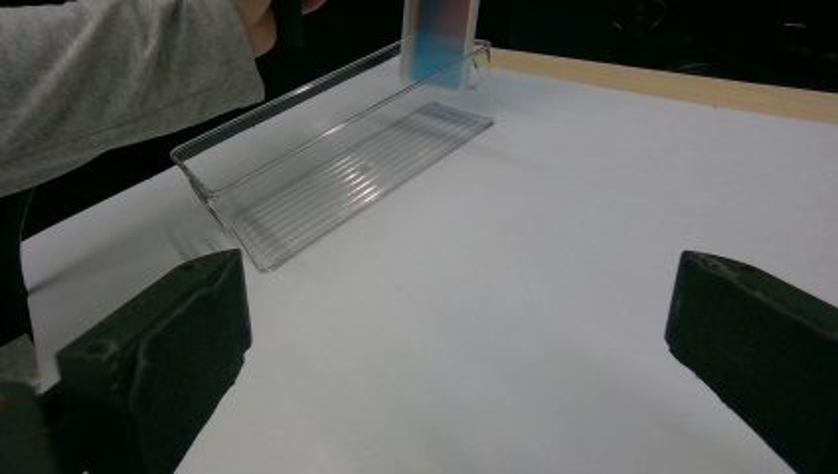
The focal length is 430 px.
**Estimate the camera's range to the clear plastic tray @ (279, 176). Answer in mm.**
402 mm

